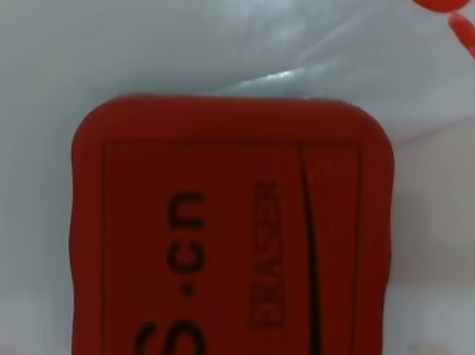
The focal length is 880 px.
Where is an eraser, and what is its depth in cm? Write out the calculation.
Location: (230, 332)
Edge pixels: (73, 336), (380, 337)
Span in pixels = sqrt((380 - 73)^2 + (337 - 336)^2) = 307 px
True span: about 5.6 cm
Distance = focal length * true span / span in pixels = 880 * 5.6 / 307 = 16.1 cm
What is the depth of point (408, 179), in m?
0.175
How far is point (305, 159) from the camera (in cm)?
15.3
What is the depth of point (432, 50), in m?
0.170
